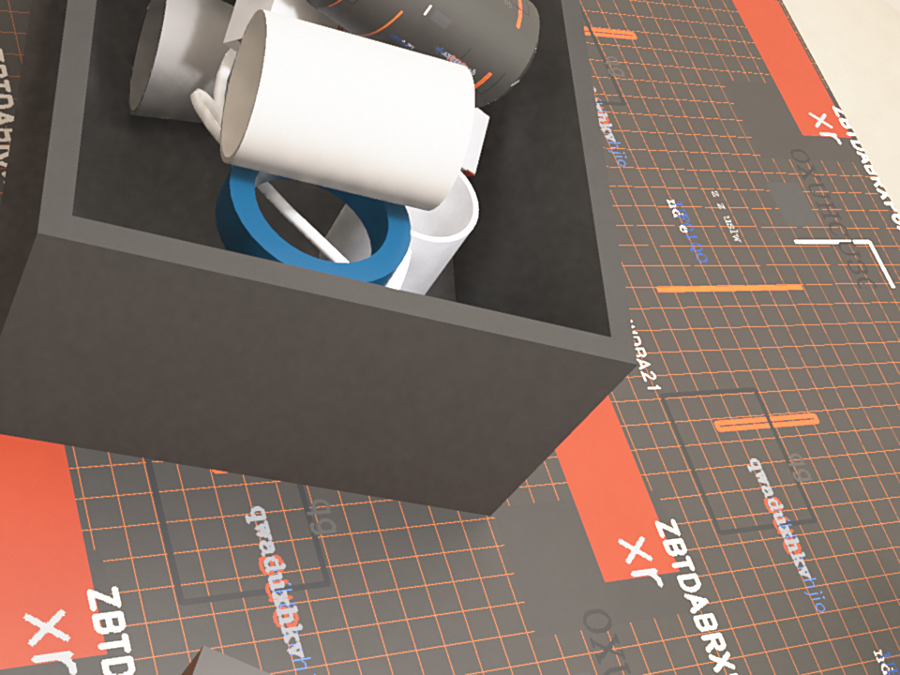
What's the distance from my viewpoint to the mug at (346, 112)? Tell me briefly. -> Looks like 28.5 inches.
What's the distance from my viewpoint to the surface at (99, 155)? Tell me briefly. -> Looks like 34.9 inches.
What's the distance from my viewpoint to the surface at (811, 365)? Tell me briefly. -> Looks like 41.9 inches.
What's the distance from my viewpoint to the surface at (489, 112)? Tell me briefly. -> Looks like 37.6 inches.
